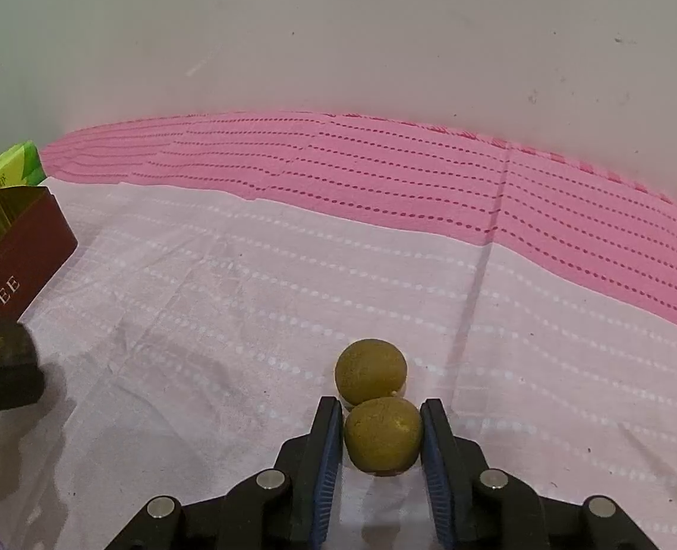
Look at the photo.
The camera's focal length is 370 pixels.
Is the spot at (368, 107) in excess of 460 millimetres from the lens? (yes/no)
no
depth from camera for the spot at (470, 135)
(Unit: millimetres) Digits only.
276
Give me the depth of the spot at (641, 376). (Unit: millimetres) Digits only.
118
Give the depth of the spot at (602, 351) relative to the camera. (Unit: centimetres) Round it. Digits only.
13
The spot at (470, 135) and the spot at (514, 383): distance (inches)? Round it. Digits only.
9
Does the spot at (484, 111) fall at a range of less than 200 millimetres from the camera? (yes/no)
no
